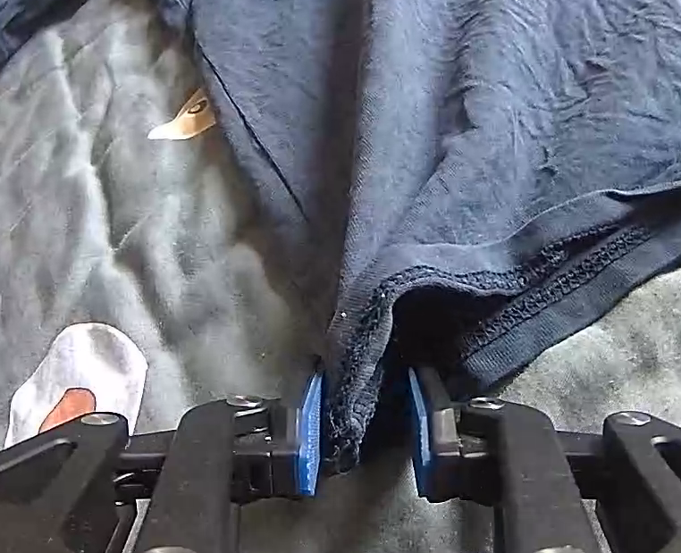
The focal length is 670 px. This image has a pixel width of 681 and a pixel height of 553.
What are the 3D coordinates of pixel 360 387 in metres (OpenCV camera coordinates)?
(0.004, 0.022, 0.131)

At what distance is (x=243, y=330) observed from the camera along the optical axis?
19.4 cm

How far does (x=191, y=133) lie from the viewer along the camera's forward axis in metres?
0.261

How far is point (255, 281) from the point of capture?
7.96 inches

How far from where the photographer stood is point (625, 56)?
195 mm

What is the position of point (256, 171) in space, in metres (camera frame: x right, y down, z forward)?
(-0.029, -0.036, 0.228)

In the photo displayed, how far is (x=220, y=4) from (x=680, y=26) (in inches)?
8.57

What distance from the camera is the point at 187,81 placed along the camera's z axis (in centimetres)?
28.8

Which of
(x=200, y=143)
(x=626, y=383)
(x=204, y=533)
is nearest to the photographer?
(x=204, y=533)

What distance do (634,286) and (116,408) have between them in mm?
151

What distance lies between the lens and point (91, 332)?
0.218 m

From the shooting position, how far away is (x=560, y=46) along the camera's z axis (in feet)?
0.690

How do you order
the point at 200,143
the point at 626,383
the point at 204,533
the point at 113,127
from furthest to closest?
1. the point at 113,127
2. the point at 200,143
3. the point at 626,383
4. the point at 204,533

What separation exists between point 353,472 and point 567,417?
51mm

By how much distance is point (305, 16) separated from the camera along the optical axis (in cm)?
27.6

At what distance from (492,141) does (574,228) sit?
0.128 feet

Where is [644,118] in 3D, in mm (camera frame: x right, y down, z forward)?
(89, -45, 177)

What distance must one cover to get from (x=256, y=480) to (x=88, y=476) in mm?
26

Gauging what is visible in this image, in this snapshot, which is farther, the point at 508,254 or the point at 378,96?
the point at 378,96

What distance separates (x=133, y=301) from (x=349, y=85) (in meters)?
0.108

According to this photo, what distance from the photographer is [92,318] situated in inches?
8.73

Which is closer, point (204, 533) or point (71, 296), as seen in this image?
point (204, 533)

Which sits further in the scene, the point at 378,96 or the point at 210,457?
the point at 378,96
